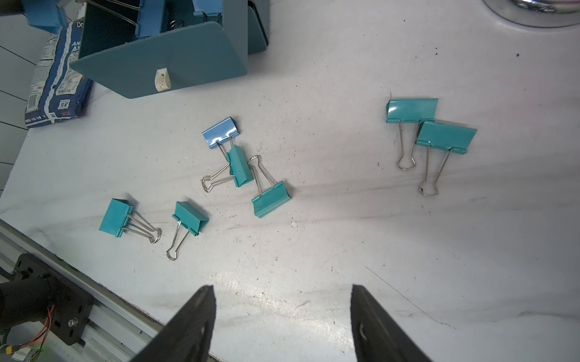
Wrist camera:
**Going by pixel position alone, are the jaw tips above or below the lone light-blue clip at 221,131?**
below

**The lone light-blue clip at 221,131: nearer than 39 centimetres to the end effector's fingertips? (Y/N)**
Y

